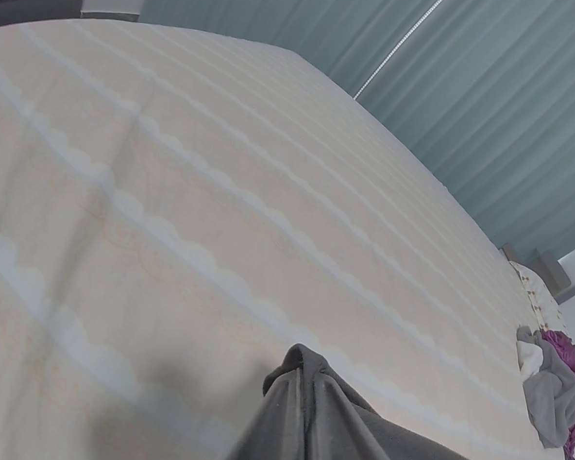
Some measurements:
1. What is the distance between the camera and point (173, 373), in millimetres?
104 mm
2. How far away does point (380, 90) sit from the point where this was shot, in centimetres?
117.1 cm
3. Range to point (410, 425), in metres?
0.149 m
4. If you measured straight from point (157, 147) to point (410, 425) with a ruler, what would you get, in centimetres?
30.0 cm
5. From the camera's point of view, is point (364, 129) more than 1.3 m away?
Nope
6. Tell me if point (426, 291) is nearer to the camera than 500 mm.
Yep
